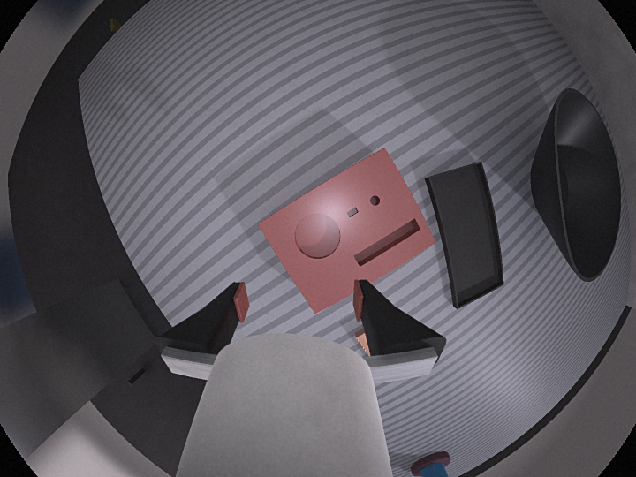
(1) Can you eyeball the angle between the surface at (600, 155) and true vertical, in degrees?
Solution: 33 deg.
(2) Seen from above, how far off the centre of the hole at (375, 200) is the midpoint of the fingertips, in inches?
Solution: 3 inches.
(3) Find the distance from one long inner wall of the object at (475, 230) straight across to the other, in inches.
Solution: 3 inches.
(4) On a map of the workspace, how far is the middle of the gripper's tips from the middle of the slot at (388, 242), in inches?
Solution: 3 inches.
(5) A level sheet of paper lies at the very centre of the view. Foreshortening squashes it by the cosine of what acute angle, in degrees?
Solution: 8 deg.
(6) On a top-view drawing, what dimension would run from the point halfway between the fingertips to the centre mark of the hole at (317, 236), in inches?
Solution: 1 inch.
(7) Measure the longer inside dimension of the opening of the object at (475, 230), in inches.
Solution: 6 inches.
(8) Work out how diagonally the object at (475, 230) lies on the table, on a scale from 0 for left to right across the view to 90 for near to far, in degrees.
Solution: 71 deg.
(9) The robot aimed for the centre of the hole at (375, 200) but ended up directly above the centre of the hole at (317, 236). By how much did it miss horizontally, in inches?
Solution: 2 inches.
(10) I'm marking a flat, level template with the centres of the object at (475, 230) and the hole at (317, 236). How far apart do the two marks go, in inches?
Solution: 7 inches.
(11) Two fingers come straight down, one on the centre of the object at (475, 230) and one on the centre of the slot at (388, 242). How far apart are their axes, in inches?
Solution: 4 inches.
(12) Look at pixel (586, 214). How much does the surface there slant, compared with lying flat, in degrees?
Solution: 52 deg.
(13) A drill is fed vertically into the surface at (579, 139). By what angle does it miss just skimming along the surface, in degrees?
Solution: 37 deg.
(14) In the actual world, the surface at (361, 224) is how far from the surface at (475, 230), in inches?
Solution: 6 inches.
